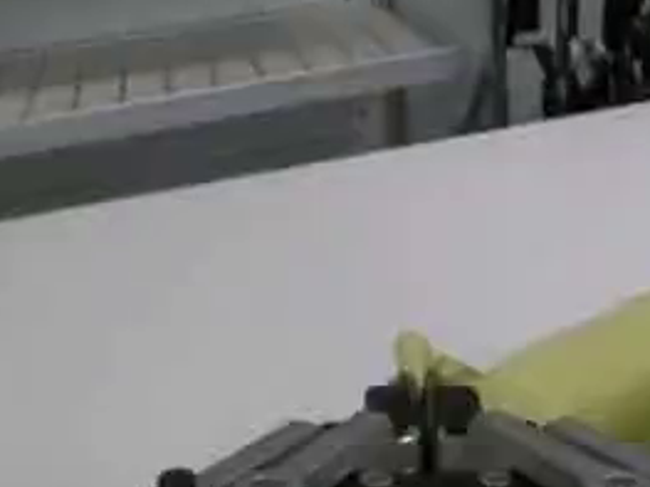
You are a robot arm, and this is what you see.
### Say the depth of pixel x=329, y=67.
It's 101.7 cm away.

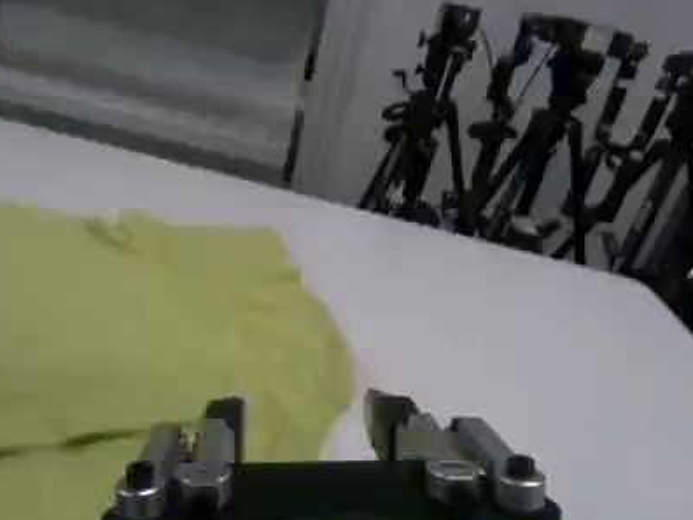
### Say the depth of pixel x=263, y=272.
It's 49.4 cm away.

